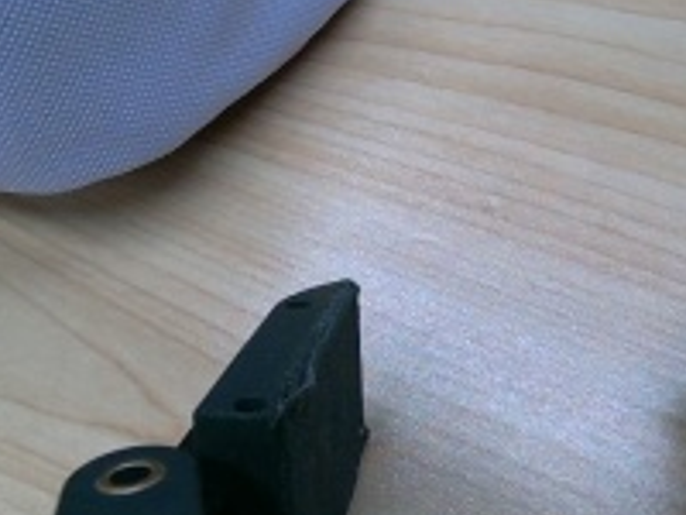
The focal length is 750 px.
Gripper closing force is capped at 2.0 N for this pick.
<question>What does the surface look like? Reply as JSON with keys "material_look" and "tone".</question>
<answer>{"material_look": "wood grain", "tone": "light"}</answer>
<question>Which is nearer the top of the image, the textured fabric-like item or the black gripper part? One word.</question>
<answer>fabric</answer>
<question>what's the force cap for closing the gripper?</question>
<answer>2.0 N</answer>
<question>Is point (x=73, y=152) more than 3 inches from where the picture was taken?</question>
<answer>Yes</answer>
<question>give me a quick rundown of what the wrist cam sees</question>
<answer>A black gripper part with small holes comes in from the bottom edge, over a pale surface with wood grain. At the top left there's part of a bluish-purple item with a woven, fabric-like texture. Light reflects off the surface on the right side.</answer>
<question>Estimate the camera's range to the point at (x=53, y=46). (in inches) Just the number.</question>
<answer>4.4</answer>
